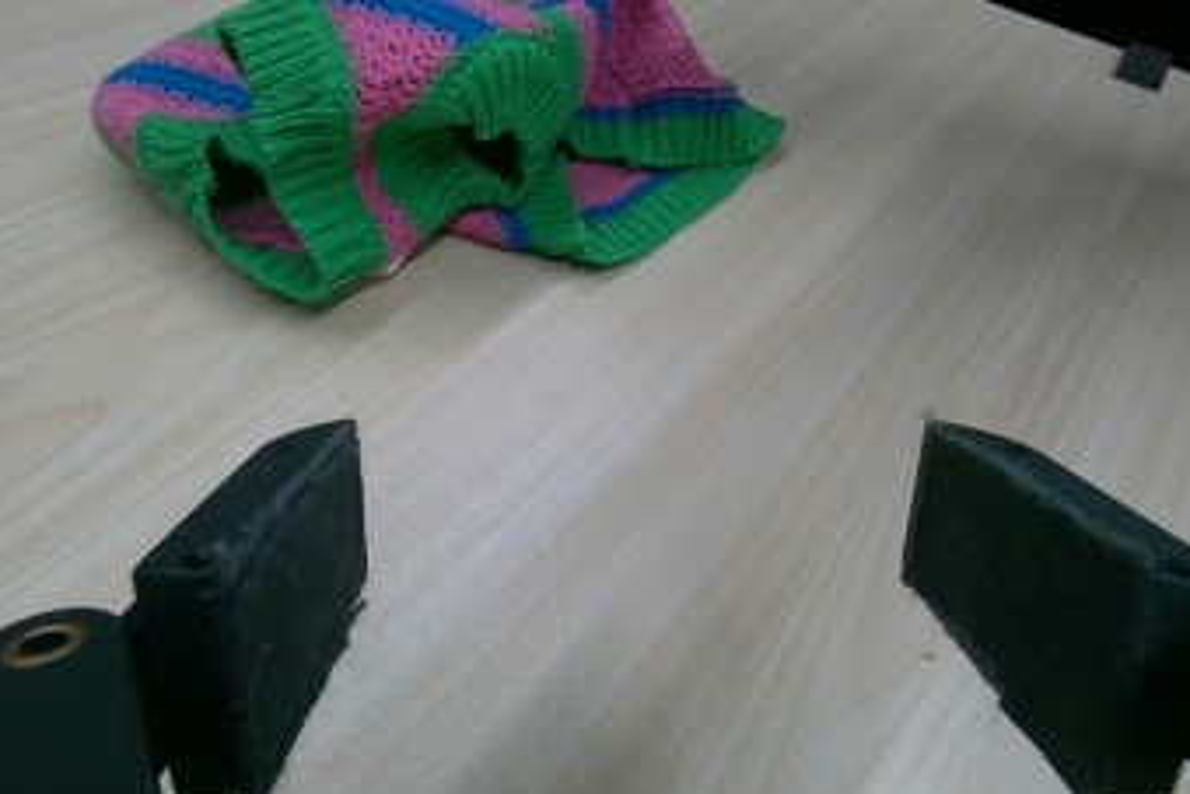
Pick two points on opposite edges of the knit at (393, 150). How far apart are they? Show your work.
Actual size ≈ 20.3 cm
Opposite edges: (113, 150), (771, 150)
Size in the image = 771 - 113 = 658 px
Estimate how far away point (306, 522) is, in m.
0.080
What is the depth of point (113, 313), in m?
0.193
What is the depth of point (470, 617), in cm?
15.2
